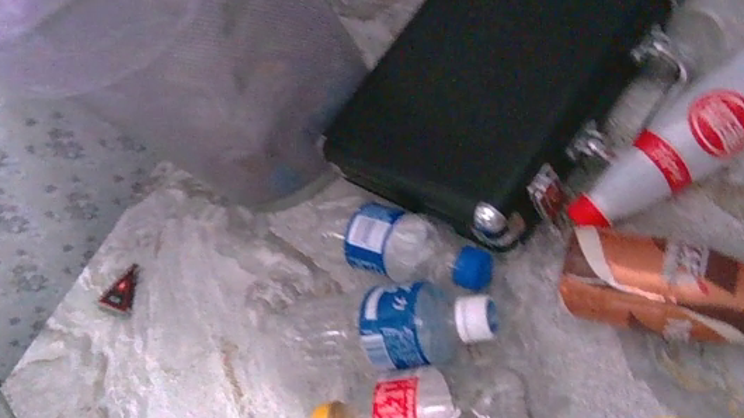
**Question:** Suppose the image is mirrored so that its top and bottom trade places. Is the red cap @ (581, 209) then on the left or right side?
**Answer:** Right.

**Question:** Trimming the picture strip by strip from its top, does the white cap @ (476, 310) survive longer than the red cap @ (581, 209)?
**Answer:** Yes.

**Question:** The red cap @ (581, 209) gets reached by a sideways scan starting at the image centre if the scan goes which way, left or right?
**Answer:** Right.

